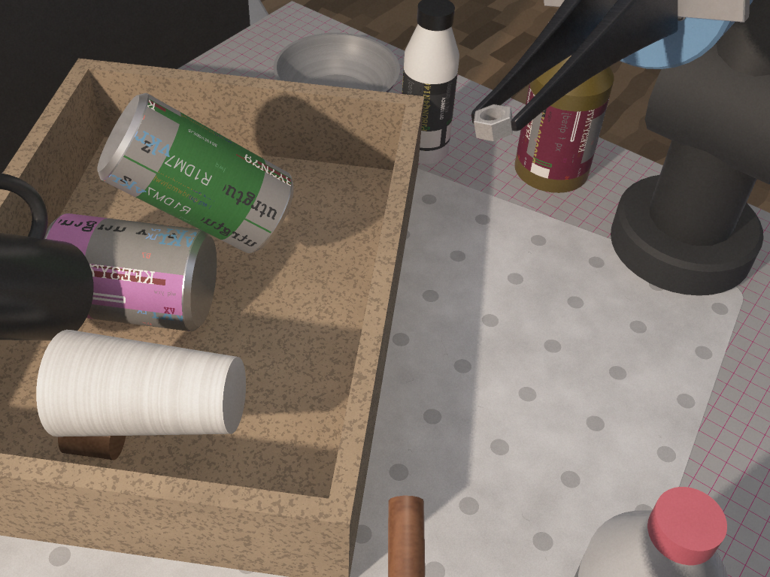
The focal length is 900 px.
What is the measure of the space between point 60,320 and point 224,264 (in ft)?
0.53

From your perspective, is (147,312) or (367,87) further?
(367,87)

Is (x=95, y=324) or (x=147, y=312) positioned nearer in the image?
(x=147, y=312)

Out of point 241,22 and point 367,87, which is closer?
point 367,87

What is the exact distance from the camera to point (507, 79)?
334 millimetres

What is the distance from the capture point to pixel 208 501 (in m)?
0.49

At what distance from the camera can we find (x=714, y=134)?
0.62 meters

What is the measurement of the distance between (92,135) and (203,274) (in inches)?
9.06

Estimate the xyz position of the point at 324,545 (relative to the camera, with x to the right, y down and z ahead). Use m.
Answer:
(-0.034, 0.144, 0.504)

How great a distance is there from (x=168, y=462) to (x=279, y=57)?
0.43 m

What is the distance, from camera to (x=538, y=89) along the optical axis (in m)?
0.73

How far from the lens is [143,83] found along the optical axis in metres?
0.77

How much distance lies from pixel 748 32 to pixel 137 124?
402 mm

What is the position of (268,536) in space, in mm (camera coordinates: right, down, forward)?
(-66, 140, 506)

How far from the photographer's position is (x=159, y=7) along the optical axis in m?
0.95

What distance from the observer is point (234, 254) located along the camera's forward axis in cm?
71.9

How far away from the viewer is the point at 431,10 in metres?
0.72
